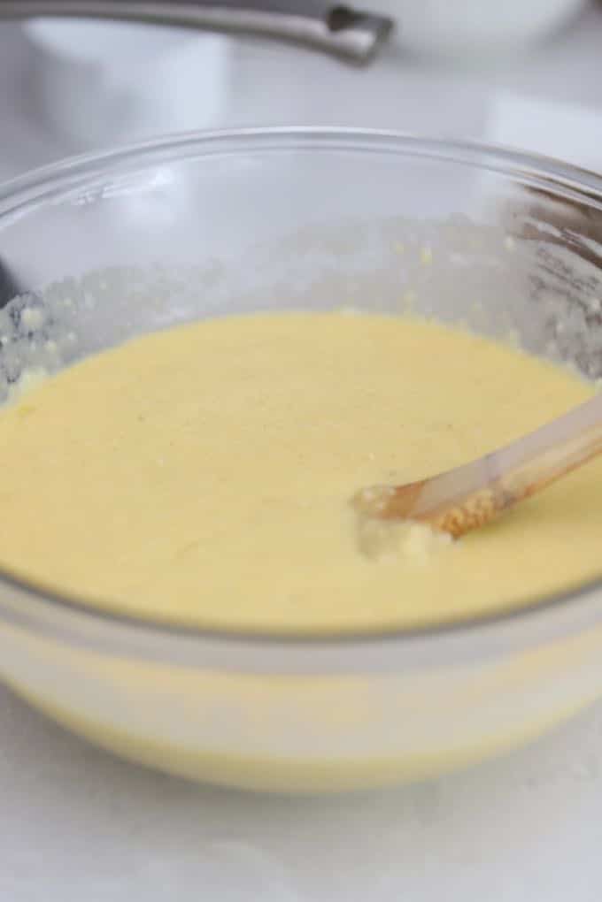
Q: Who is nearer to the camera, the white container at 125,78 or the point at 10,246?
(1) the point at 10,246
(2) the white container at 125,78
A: (1) the point at 10,246
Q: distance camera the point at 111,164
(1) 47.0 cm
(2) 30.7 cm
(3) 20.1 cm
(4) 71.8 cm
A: (4) 71.8 cm
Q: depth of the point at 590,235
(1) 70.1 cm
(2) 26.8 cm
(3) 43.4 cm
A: (1) 70.1 cm
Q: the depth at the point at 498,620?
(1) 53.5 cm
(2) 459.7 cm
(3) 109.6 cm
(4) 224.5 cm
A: (1) 53.5 cm
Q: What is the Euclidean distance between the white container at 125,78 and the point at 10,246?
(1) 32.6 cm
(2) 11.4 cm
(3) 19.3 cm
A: (3) 19.3 cm
